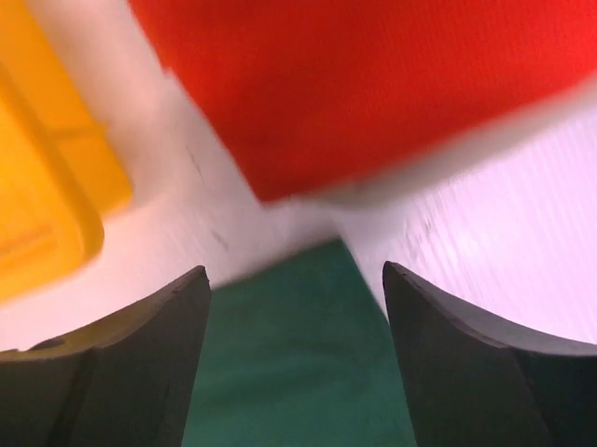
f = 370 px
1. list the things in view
green cloth-like item, red item, yellow-orange plastic object, gripper fingers, pale surface
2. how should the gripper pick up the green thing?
pinch it gently near a corner and lift
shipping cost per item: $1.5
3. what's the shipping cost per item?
Shipping costs $1.5 per item.
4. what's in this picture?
A blurry close-up of a dark green cloth-like item between two dark gripper fingers, with a red item and a yellow-orange plastic object on a pale surface.
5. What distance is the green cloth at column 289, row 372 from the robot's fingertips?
Roughly 9.4 cm.
